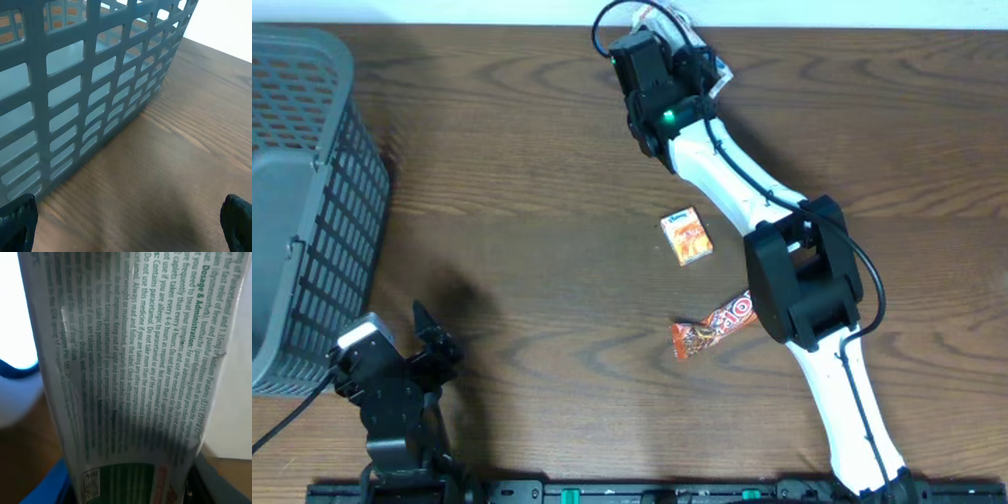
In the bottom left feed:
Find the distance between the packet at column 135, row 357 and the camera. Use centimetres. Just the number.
6.6
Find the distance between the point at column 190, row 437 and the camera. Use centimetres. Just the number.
7.4
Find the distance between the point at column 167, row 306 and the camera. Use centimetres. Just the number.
6.1
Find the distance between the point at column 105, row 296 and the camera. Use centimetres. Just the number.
6.0
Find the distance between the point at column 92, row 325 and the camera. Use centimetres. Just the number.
6.3
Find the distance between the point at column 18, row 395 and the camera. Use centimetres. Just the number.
17.9
